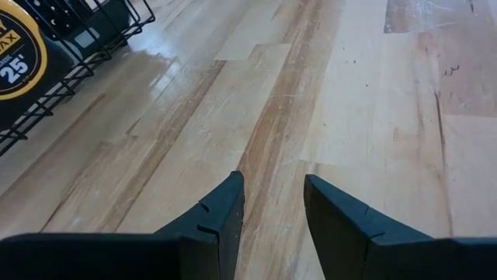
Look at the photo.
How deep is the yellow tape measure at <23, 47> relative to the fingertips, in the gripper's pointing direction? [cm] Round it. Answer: Approximately 9 cm.
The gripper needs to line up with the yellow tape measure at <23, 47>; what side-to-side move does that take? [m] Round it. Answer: 0.17 m to the left to line up with the yellow tape measure at <23, 47>.
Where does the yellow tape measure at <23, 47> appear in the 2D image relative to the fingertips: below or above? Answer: The yellow tape measure at <23, 47> appears above the fingertips in the 2D image.
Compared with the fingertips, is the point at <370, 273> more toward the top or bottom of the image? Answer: The point at <370, 273> is nearer the bottom of the image than the fingertips.
